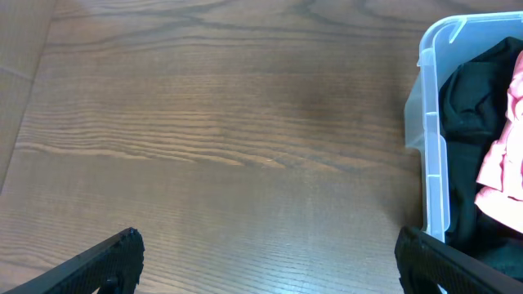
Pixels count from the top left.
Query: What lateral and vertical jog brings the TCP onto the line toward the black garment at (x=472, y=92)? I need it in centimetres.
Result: right 20.0 centimetres, up 0.9 centimetres
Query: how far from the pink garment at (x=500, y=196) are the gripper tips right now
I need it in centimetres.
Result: 24.4 centimetres
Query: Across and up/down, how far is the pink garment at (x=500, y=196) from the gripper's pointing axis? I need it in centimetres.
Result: right 20.5 centimetres, down 6.6 centimetres
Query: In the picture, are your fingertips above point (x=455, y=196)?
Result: no
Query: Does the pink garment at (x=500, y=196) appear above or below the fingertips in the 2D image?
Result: above
